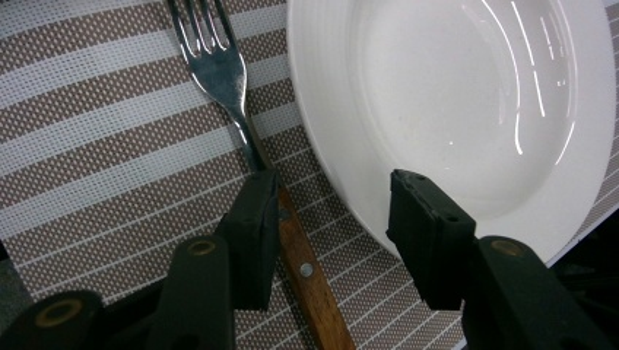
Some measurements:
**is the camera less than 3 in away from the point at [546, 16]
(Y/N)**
N

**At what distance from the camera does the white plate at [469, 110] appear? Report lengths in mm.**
184 mm

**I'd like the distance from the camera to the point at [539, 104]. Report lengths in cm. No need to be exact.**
19 cm

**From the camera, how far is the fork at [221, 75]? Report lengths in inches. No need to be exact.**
5 in

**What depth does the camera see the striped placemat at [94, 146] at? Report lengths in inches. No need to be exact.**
5 in

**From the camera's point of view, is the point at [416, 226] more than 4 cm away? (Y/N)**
Y

